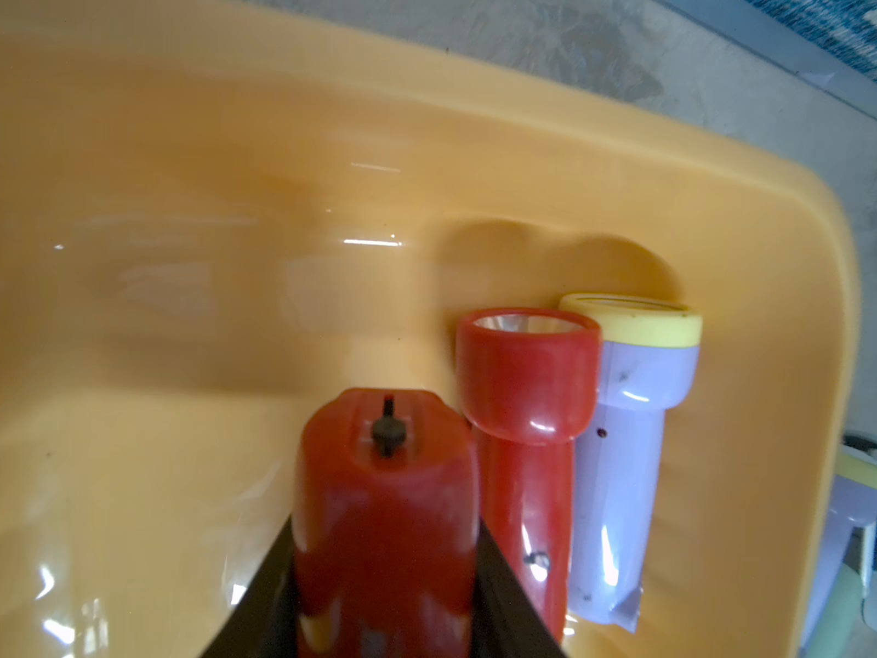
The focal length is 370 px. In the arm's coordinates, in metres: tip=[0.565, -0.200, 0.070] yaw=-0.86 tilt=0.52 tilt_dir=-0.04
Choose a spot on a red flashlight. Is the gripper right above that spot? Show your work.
Red flashlight: at (526, 352)
Where the gripper would land: (356, 466)
Gap right in the picture: about 0.039 m
Gap up in the picture: about 0.042 m
Picture right, in the arm's axes = (cos(yaw), sin(yaw)) = (cos(-0.86), sin(-0.86)) = (0.652, -0.758)
Picture up, in the arm's axes = (-sin(yaw), cos(yaw)) = (0.758, 0.652)
Move = gap right * picture right + gap up * picture up = 0.039 * (0.652, -0.758) + 0.042 * (0.758, 0.652) = (0.057, -0.002) m
Target = tip + move = (0.565, -0.200) + (0.057, -0.002) = (0.622, -0.202) m
Distance to move = sqrt(0.057^2 + (-0.002)^2) = 0.057 m
Lined up (within 0.02 m)? 0.057 >= 0.02, so no
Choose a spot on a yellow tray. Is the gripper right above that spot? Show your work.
Yellow tray: at (51, 307)
Where the gripper would land: (356, 466)
Gap right in the picture: about -0.079 m
Gap up in the picture: about 0.054 m
Picture right, in the arm's axes = (cos(yaw), sin(yaw)) = (cos(-0.86), sin(-0.86)) = (0.652, -0.758)
Picture up, in the arm's axes = (-sin(yaw), cos(yaw)) = (0.758, 0.652)
Move = gap right * picture right + gap up * picture up = -0.079 * (0.652, -0.758) + 0.054 * (0.758, 0.652) = (-0.011, 0.095) m
Target = tip + move = (0.565, -0.200) + (-0.011, 0.095) = (0.554, -0.105) m
Distance to move = sqrt((-0.011)^2 + 0.095^2) = 0.096 m
Lined up (within 0.02 m)? 0.096 >= 0.02, so no
